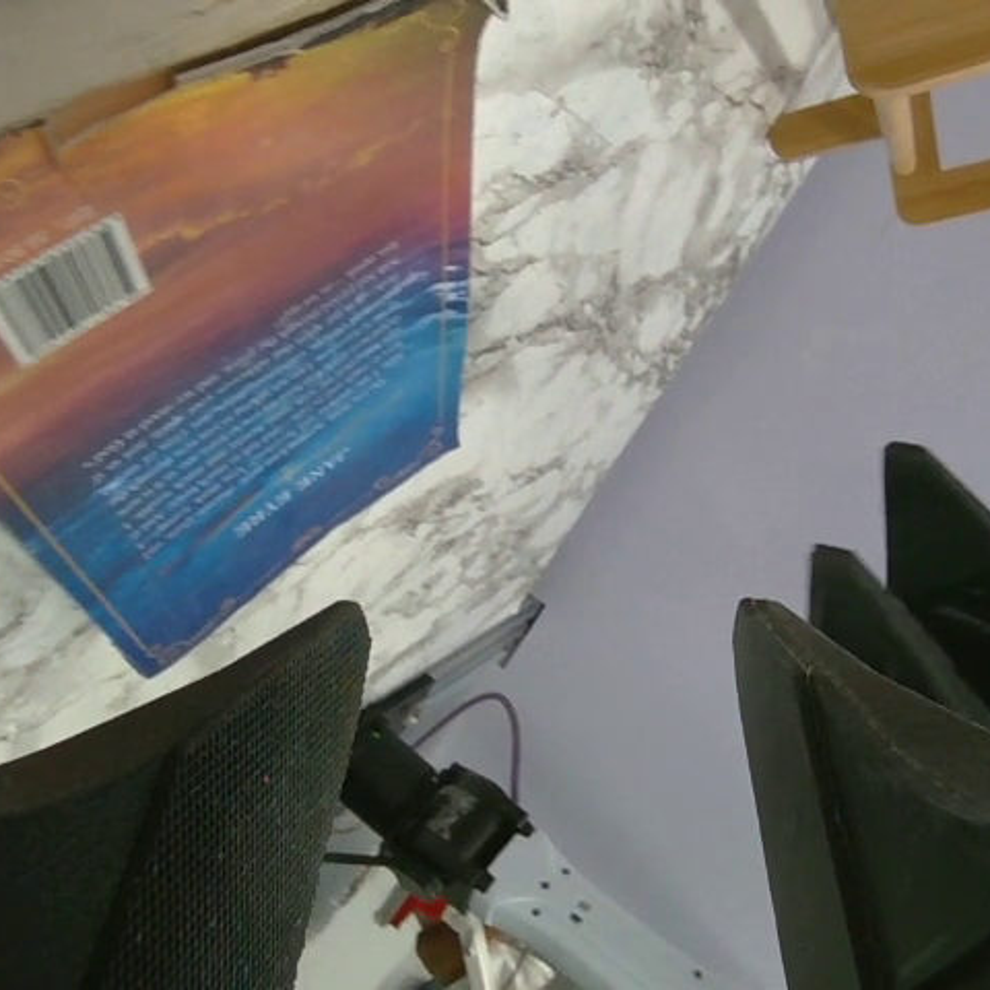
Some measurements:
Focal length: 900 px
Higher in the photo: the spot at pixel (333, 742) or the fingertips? the fingertips
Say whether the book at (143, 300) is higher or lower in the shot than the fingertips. higher
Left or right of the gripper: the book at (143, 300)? left
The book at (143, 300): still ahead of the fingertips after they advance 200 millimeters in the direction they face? no
